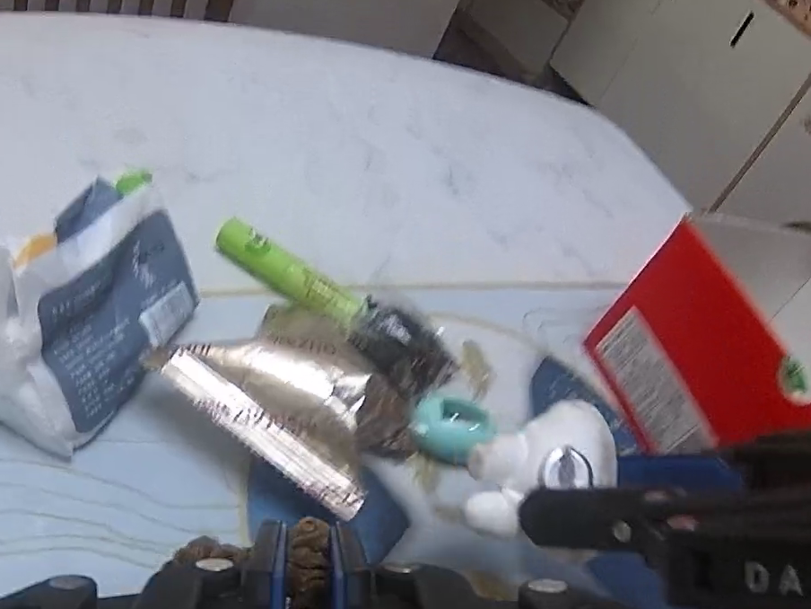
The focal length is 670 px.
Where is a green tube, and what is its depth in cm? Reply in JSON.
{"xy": [245, 246], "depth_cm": 32.7}
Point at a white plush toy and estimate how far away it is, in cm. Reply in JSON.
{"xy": [563, 449], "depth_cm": 19.7}
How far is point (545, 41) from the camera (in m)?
2.481
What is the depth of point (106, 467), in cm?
24.7
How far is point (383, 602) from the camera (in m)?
0.104
